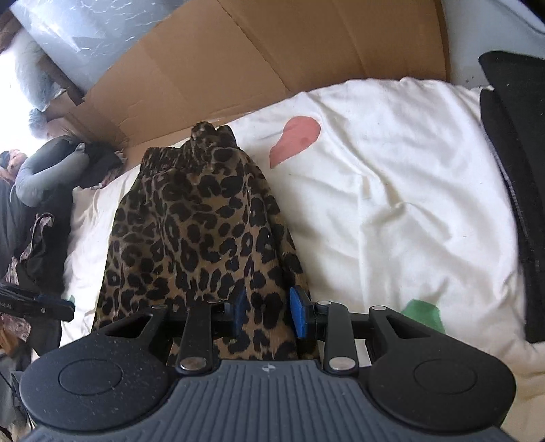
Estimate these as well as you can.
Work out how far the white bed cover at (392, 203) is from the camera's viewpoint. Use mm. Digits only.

177

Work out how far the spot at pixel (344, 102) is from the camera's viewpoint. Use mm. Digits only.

252

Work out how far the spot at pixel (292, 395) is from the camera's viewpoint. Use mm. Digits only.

46

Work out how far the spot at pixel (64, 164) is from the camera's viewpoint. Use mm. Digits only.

508

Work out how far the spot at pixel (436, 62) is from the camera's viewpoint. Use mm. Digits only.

203

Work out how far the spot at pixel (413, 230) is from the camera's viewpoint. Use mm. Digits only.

163

